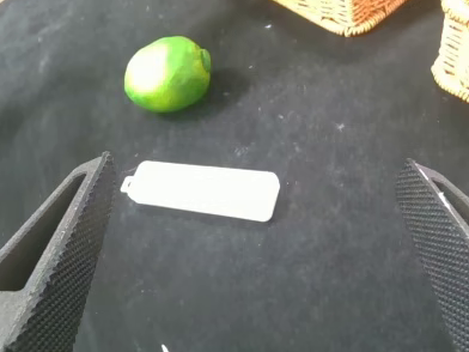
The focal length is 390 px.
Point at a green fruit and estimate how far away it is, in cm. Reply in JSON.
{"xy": [166, 78], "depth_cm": 33.4}
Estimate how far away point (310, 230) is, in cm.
27.1
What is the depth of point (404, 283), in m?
0.23
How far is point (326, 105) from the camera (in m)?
0.32
